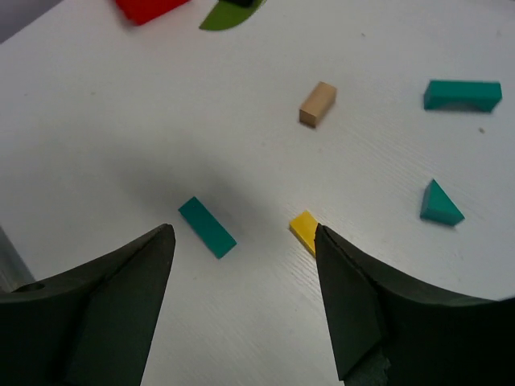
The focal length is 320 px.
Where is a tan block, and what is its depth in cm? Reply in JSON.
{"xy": [320, 100], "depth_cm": 37.8}
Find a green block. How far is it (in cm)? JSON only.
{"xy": [438, 209], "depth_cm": 30.6}
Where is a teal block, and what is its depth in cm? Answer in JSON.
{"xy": [217, 239], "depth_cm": 34.3}
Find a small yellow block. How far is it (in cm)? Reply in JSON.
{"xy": [302, 225], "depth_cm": 33.0}
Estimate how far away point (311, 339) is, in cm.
29.6
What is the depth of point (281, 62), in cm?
43.5
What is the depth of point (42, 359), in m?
0.06
